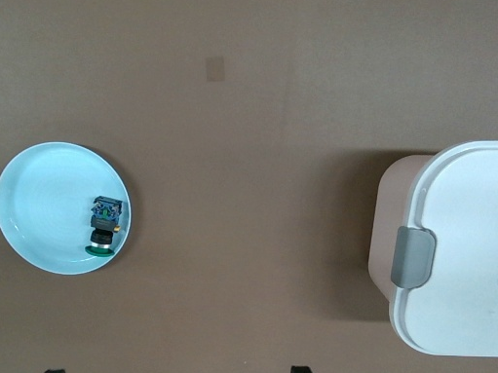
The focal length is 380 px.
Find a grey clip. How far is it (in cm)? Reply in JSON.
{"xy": [412, 259], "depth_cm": 38.7}
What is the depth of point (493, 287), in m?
0.398
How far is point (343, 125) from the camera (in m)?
0.498
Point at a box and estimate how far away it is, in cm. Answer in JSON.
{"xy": [461, 257], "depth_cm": 38.8}
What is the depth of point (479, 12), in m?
0.462
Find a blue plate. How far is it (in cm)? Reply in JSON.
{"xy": [36, 208], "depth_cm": 53.0}
